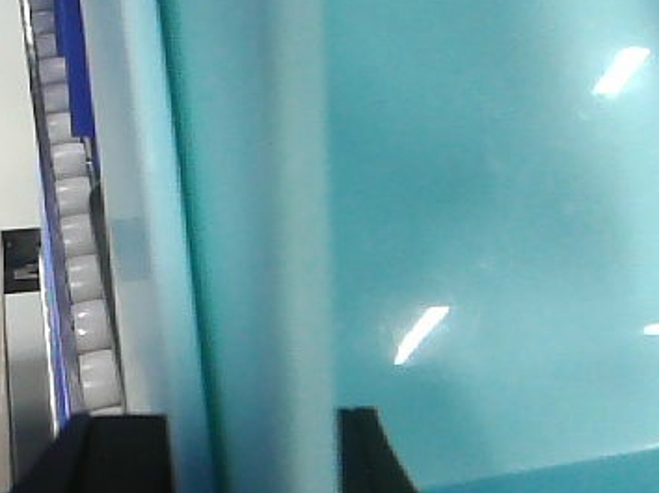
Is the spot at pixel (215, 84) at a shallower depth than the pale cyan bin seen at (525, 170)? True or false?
true
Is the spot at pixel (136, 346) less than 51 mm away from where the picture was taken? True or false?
false
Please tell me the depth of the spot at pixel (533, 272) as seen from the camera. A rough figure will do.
23 cm
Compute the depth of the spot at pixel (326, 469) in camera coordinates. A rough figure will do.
9 cm
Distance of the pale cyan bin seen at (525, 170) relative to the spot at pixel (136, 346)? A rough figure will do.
13 cm
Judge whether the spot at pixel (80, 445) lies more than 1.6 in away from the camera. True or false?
true
